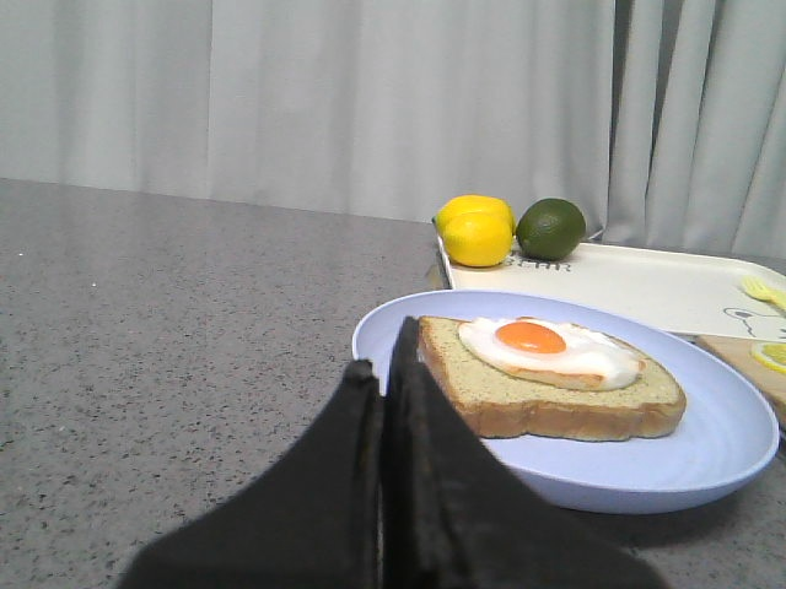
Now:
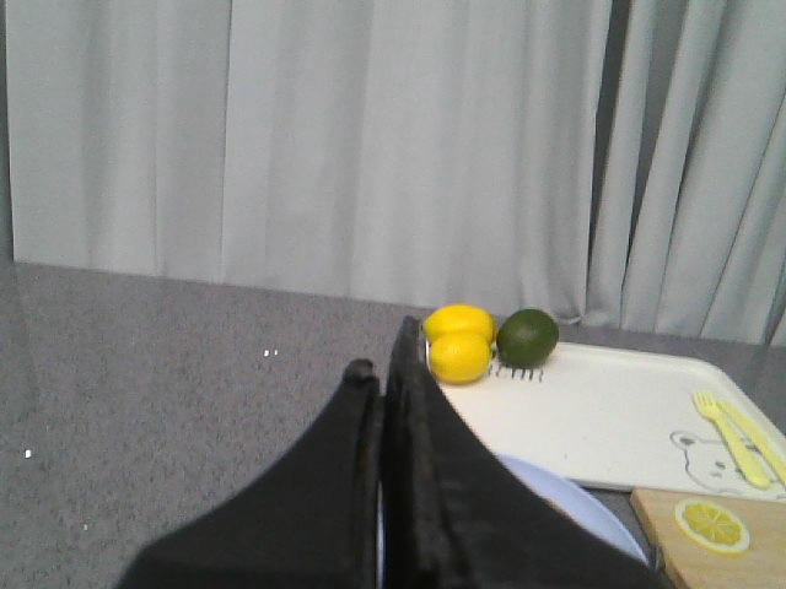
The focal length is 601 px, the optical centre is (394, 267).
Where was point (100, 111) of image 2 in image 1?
[73, 1]
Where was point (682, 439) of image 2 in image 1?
[737, 313]
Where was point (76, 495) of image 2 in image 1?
[28, 332]
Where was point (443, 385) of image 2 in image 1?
[461, 269]
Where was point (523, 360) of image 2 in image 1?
[548, 252]
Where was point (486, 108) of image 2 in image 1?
out of view
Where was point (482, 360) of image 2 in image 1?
[503, 242]
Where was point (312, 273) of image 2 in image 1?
[308, 187]
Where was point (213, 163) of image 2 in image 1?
[197, 59]
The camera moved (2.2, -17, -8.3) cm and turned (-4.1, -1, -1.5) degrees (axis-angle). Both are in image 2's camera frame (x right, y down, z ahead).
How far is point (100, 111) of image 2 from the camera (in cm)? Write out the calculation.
In image 1: (73, 1)
Lens distortion: small
Without the rotation = (73, 1) rotated by (4.1, 1, 1.5) degrees = (83, -58)
Disparity in y = -58 − 111 = -169 px
Pixels from centre = -58 − 267 = -325 px
Depth = (focal length × move down − pixels from centre × move ahead) ÷ disparity = (601 × (-17) − (-325) × (-8.3)) ÷ (-169) = (-10217 − 2697.5) ÷ (-169) = -12914.5 ÷ (-169) = 76.4 cm
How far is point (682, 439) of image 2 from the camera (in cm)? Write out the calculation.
In image 1: (737, 313)
Lens distortion: small
Without the rotation = (737, 313) rotated by (4.1, 1, 1.5) degrees = (749, 279)
Disparity in y = 279 − 439 = -160 px
Pixels from centre = 279 − 267 = 12 px
Depth = (focal length × move down − pixels from centre × move ahead) ÷ disparity = (601 × (-17) − 12 × (-8.3)) ÷ (-160) = (-10217 − (-99.6)) ÷ (-160) = -10117.4 ÷ (-160) = 63.2 cm
